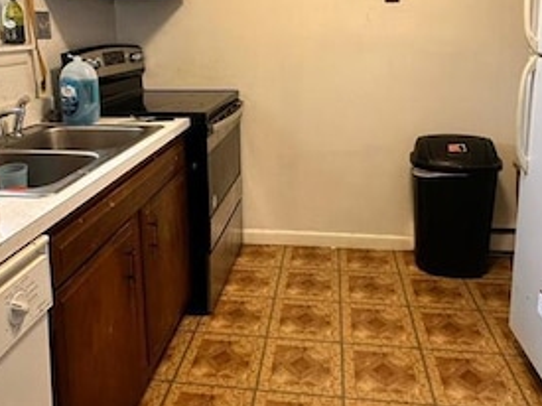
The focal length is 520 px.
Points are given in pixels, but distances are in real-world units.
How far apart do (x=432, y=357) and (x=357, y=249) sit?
99 cm

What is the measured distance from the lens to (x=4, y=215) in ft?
3.59

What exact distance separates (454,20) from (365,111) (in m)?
0.66

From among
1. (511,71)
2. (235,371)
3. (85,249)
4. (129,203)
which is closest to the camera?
(85,249)

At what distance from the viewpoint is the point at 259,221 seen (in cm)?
315

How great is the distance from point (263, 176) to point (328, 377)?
4.20 feet

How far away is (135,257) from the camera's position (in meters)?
1.68

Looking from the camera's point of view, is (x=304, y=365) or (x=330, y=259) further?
(x=330, y=259)

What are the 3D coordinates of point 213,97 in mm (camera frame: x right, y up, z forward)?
(-295, 557, 2598)

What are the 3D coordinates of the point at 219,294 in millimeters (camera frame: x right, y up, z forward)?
(-248, -403, 2604)

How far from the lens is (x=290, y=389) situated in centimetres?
201

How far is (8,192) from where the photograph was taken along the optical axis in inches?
48.5

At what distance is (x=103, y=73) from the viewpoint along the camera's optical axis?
7.54 ft

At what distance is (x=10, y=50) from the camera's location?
5.95 feet

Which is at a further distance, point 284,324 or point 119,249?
point 284,324

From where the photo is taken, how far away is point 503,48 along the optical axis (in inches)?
103

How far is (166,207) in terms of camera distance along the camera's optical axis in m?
1.98

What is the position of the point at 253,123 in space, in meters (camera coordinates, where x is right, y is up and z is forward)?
(-0.10, 0.48, 2.93)

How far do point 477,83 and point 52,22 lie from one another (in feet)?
7.00

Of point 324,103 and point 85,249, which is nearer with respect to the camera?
point 85,249

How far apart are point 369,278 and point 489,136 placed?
997 mm

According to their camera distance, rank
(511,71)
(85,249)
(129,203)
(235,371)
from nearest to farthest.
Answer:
(85,249)
(129,203)
(235,371)
(511,71)

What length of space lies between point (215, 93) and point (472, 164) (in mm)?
1343
